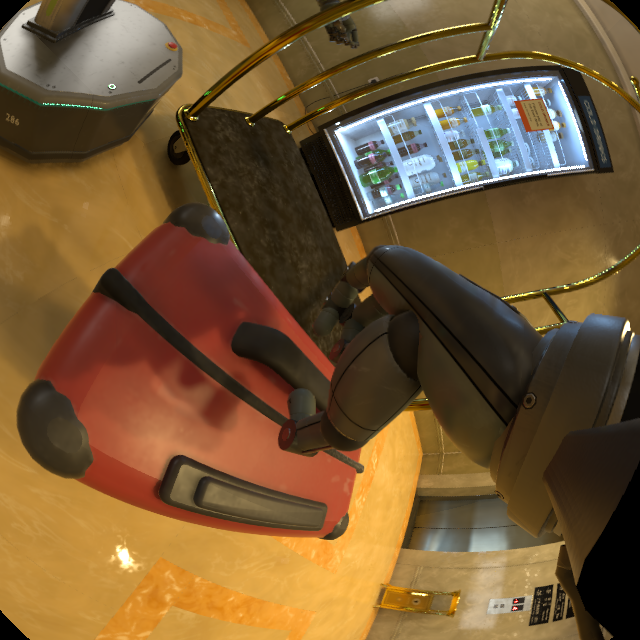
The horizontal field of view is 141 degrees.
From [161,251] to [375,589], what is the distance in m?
2.812

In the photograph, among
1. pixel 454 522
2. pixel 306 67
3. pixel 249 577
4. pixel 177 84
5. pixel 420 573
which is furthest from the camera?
pixel 454 522

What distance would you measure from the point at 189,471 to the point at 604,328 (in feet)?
0.613

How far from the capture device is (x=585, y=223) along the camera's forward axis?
119.2cm

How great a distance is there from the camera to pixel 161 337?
0.132 metres

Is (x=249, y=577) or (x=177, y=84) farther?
(x=177, y=84)

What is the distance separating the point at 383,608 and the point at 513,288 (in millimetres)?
3321

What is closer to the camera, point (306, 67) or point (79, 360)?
point (79, 360)

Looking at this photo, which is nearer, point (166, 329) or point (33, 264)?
point (166, 329)

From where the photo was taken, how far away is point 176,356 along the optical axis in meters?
0.139

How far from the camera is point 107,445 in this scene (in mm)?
90

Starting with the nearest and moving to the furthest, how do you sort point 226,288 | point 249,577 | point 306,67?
point 226,288
point 249,577
point 306,67

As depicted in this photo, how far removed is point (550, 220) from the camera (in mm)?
1353

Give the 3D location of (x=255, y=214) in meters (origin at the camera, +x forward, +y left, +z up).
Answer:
(0.716, 0.192, 0.314)

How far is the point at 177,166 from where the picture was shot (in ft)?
2.254

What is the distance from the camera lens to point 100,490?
8.5 cm

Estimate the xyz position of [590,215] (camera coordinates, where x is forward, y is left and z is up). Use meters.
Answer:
(1.137, -2.156, 0.833)

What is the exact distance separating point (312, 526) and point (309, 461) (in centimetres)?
6.8

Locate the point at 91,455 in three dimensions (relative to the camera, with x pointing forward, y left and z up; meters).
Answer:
(0.081, 0.114, -0.067)

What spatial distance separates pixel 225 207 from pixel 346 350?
653mm

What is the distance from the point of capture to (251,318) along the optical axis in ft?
0.655

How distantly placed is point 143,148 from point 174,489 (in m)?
0.924

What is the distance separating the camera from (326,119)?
1.676 m
